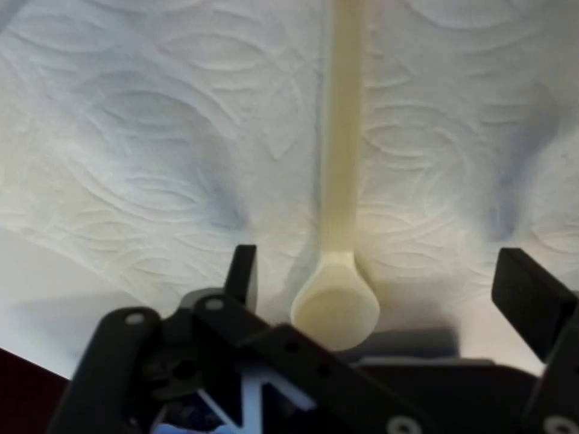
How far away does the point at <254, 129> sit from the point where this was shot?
~13.2 centimeters
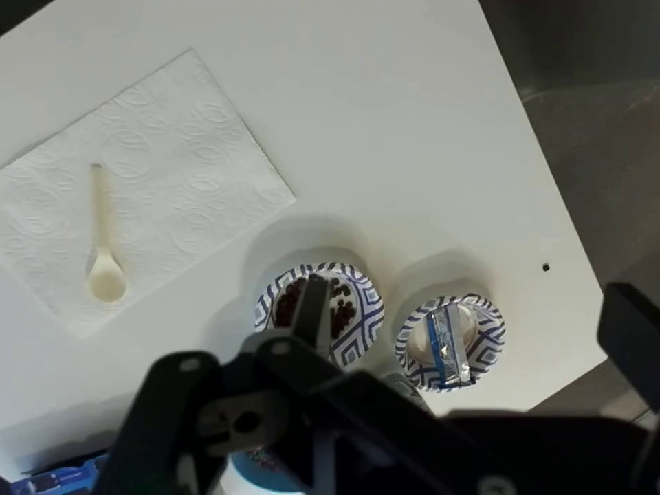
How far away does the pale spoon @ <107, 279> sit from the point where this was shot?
~55.7 centimeters
